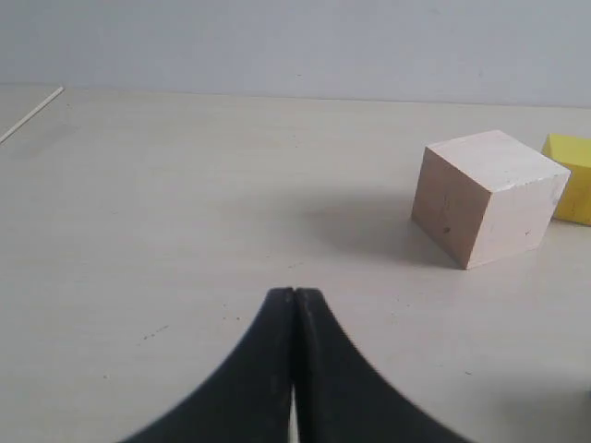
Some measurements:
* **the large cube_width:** 0.117 m
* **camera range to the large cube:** 0.340 m
